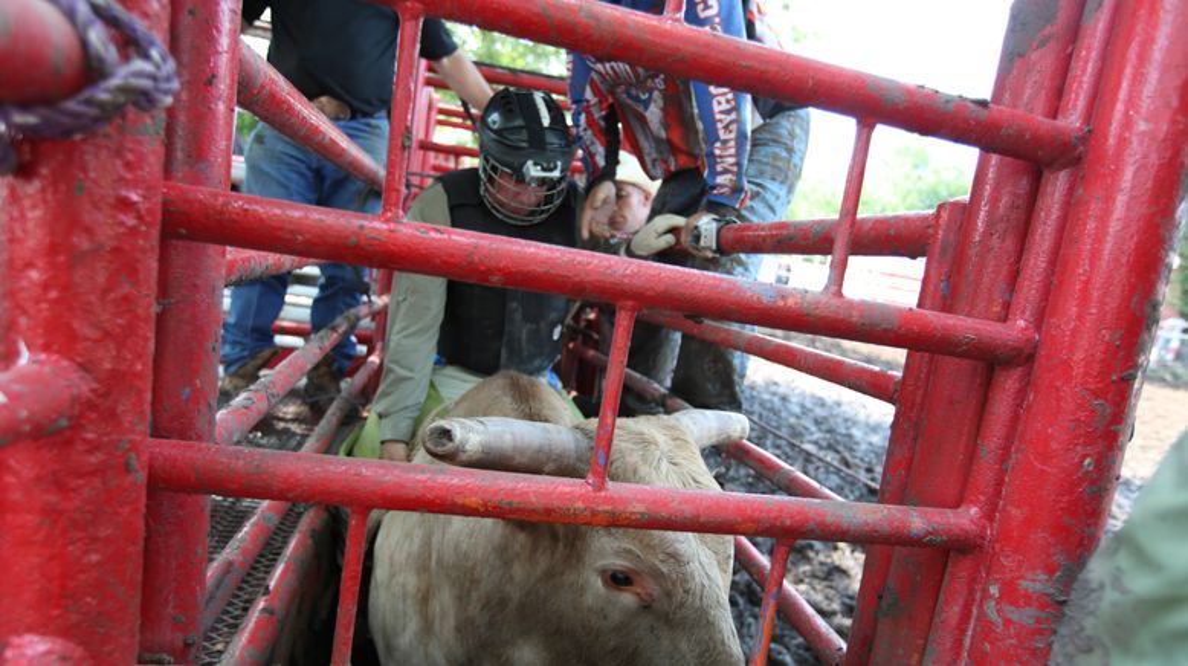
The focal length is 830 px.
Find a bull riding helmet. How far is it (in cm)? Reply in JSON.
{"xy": [524, 151], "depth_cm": 170.7}
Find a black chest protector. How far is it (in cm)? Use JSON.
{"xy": [503, 310], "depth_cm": 205.0}
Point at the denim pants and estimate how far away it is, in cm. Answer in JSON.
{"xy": [764, 203], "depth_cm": 195.6}
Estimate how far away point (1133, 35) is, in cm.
91.4
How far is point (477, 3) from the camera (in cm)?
84.9
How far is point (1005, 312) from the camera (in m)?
0.993
